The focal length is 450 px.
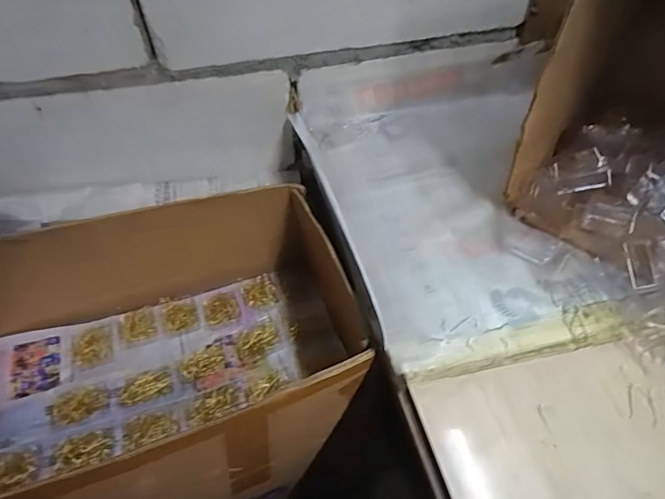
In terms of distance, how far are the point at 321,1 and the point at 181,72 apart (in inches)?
9.11

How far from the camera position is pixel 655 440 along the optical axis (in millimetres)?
412

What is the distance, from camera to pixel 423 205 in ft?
2.051

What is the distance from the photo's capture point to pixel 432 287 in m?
0.532

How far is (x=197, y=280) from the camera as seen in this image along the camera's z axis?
75.7cm

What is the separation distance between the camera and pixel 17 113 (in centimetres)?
66.7

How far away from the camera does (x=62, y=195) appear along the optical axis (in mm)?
721

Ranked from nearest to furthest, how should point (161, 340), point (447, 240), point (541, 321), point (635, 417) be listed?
1. point (635, 417)
2. point (541, 321)
3. point (447, 240)
4. point (161, 340)

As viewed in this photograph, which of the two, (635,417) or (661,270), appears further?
(661,270)

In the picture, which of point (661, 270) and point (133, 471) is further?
point (661, 270)

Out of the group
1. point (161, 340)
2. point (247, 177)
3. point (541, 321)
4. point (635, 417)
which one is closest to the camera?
point (635, 417)

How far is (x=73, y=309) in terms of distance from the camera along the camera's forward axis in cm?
71.3

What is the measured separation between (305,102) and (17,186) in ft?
1.595

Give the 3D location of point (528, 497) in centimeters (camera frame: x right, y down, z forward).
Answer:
(16.4, 20.7, 38.0)

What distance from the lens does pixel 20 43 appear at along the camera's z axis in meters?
0.597

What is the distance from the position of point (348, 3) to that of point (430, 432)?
590mm

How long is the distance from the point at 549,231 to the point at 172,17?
0.583m

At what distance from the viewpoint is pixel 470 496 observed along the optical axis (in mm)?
377

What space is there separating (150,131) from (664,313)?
75.4 centimetres

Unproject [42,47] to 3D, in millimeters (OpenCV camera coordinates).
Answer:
(-389, -270, 609)

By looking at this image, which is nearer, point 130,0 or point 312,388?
point 312,388

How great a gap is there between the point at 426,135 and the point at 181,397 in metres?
0.557

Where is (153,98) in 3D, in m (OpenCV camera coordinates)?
(-0.277, -0.233, 0.702)
